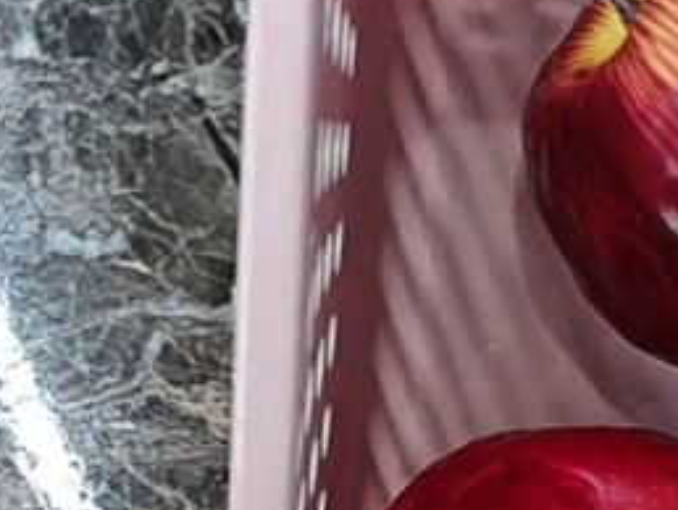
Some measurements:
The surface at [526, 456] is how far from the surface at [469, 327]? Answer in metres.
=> 0.04 m.
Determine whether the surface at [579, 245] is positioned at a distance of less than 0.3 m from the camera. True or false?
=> True.
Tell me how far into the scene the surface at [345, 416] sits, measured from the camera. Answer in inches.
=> 6 in.
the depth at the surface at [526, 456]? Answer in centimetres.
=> 12 cm.
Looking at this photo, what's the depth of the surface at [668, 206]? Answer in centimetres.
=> 10 cm.
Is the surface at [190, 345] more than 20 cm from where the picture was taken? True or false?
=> False.
